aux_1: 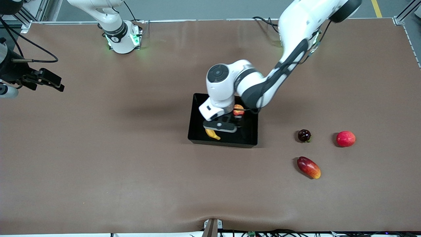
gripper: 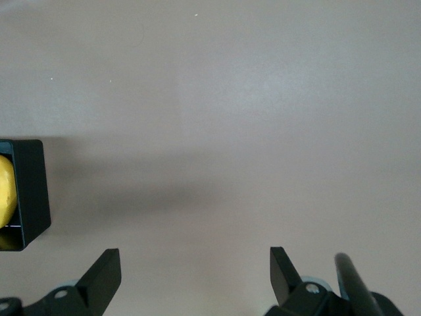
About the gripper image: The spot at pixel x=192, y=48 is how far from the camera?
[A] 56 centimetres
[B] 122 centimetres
[A] 56 centimetres
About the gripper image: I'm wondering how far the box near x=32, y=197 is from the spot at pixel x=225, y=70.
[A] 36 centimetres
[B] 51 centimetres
[B] 51 centimetres
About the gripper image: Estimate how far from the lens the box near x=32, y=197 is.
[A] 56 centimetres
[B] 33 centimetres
[A] 56 centimetres
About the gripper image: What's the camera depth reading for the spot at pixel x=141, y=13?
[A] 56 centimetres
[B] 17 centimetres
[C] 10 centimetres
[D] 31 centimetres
[A] 56 centimetres
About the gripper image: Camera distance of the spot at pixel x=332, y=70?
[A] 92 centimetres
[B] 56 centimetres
[B] 56 centimetres
